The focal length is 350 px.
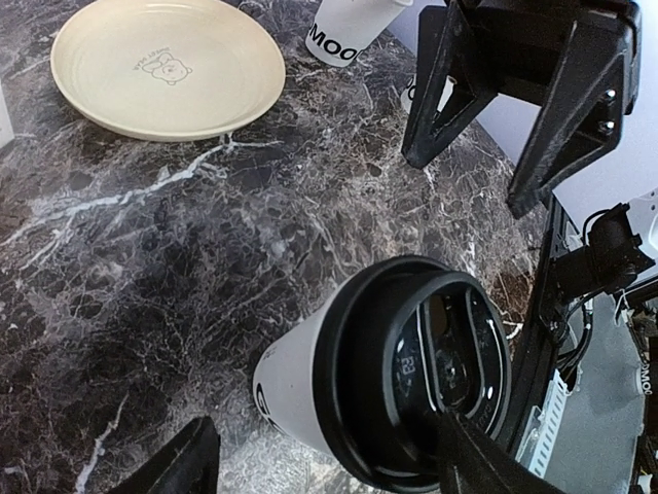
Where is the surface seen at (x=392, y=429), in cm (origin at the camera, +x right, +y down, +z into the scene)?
(2.0, 5.2, 9.0)

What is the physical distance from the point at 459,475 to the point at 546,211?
0.56m

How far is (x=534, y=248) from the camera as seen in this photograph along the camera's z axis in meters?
0.43

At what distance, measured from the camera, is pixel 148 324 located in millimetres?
183

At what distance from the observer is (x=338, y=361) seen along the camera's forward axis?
101mm

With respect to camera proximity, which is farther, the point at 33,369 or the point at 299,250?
the point at 299,250

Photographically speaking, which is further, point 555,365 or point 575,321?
point 575,321

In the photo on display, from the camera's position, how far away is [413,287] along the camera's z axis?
0.11 m

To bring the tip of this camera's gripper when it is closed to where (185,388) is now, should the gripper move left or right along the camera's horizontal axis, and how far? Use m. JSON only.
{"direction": "left", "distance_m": 0.079}

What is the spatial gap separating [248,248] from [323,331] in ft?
0.45

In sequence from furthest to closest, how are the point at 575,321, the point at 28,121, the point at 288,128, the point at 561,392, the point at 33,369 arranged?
the point at 575,321 → the point at 561,392 → the point at 288,128 → the point at 28,121 → the point at 33,369

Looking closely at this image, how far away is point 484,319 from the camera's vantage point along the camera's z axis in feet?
0.41

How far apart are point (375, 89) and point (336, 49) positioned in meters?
0.07

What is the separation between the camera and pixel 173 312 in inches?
7.60

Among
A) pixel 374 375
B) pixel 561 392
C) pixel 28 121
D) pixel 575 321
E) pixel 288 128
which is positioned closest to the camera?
pixel 374 375

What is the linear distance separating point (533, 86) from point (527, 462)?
1.130 feet

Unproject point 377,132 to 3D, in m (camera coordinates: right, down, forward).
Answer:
(0.060, -0.121, 0.351)

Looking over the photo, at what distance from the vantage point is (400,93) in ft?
1.35

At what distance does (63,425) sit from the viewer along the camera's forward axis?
137mm

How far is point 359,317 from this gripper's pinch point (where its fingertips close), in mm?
37

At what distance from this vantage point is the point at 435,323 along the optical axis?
116mm

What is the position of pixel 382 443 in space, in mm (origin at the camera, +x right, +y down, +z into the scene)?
(18, 57, 92)

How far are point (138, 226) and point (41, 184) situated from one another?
3.00 inches

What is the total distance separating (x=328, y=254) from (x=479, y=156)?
1.020 ft

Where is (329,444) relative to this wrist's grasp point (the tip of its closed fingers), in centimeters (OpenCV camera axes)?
(0.0, 0.5, 0.4)

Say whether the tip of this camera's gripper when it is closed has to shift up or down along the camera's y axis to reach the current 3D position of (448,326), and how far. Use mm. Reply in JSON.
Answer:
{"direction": "up", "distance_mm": 26}

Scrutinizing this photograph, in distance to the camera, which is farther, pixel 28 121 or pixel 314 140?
pixel 314 140
